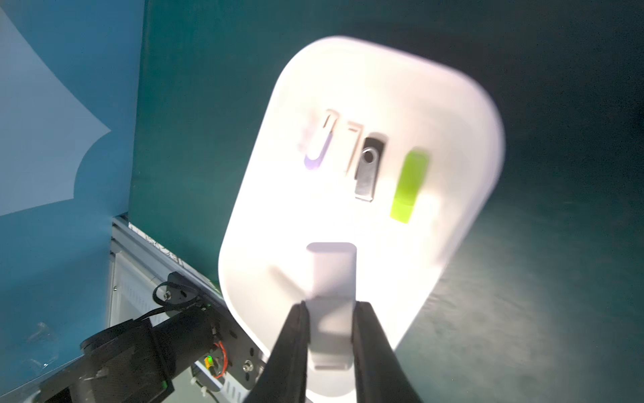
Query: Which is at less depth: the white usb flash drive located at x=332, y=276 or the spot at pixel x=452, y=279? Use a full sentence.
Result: From the camera's viewpoint, the closer of the white usb flash drive located at x=332, y=276 and the spot at pixel x=452, y=279 is the white usb flash drive located at x=332, y=276.
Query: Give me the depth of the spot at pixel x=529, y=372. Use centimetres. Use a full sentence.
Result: From where the picture was taken, the spot at pixel x=529, y=372 is about 17.0 cm away.
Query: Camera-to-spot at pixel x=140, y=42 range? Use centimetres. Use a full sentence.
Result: The spot at pixel x=140, y=42 appears at a camera distance of 38.7 cm.
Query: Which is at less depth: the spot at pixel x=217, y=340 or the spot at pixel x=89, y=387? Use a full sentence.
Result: Looking at the spot at pixel x=217, y=340 and the spot at pixel x=89, y=387, the camera sits closer to the spot at pixel x=89, y=387.
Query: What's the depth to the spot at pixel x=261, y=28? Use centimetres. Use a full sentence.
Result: The spot at pixel x=261, y=28 appears at a camera distance of 26.5 cm.
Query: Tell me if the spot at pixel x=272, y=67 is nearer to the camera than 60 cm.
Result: yes
